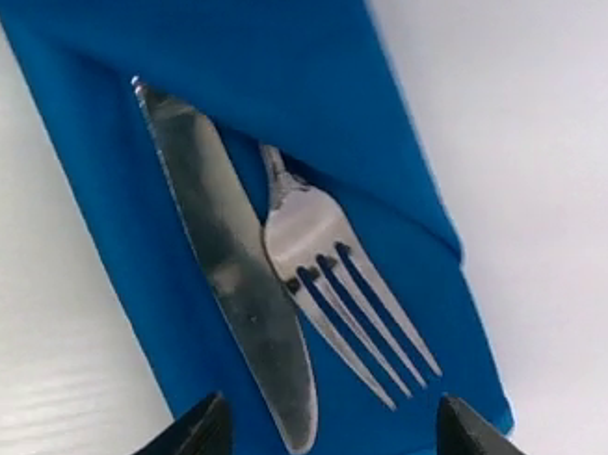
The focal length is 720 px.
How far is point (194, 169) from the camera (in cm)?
19.3
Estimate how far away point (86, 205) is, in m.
0.187
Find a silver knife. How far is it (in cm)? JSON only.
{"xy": [233, 279], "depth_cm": 20.7}
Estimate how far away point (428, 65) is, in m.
0.214
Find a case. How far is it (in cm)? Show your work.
Location: (211, 47)
Edges: (86, 221), (391, 78)
Apparent size = sqrt((391 - 86)**2 + (221 - 78)**2) = 337 px
True size ~ 9.4 cm
Distance from the camera = focal length * true size / apparent size = 720 * 9.4 / 337 = 20.1 cm
